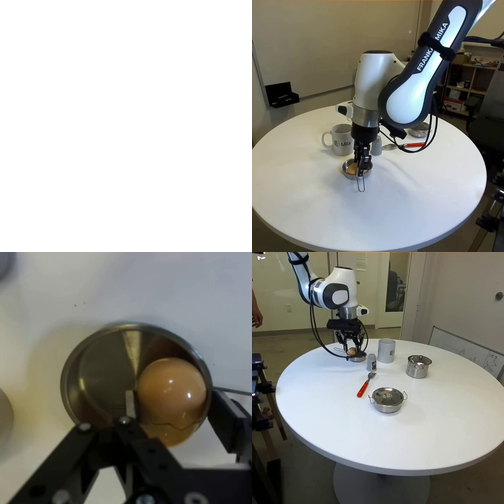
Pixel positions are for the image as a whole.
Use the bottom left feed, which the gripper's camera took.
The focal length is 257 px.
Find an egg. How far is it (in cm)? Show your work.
Location: (172, 383)
Edges: (169, 357), (177, 444)
Span in pixels = √((177 - 169)² + (444 - 357)²) = 87 px
Actual span ≈ 5.6 cm
Depth = focal length × actual span / span in pixels = 257 × 5.6 / 87 = 16.5 cm
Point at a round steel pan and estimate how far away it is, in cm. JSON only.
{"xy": [106, 374], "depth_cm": 18.3}
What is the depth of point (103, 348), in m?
0.174
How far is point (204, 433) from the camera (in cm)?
21.0
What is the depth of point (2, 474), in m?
0.243
